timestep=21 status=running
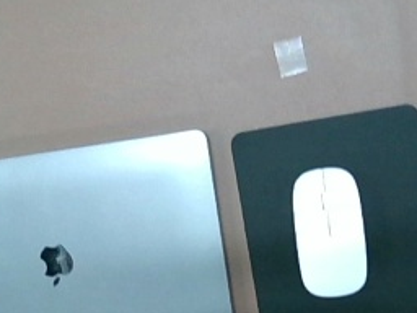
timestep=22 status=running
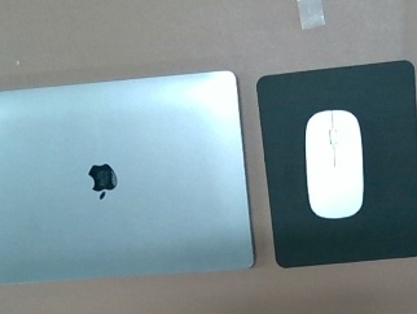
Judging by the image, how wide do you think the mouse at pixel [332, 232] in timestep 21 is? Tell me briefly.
Around 6.1 centimeters across.
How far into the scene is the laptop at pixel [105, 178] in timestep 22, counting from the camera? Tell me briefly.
The depth is 54.3 centimeters.
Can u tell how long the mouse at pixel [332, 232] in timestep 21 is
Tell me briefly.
I make the mouse at pixel [332, 232] in timestep 21 about 11.6 centimeters.
